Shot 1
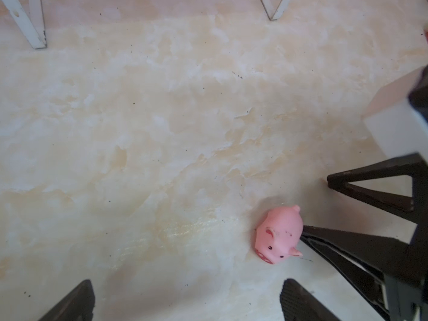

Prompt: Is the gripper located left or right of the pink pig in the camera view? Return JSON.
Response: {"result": "left"}

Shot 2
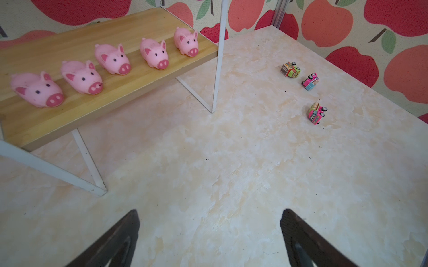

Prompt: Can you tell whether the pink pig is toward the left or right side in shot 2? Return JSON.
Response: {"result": "left"}

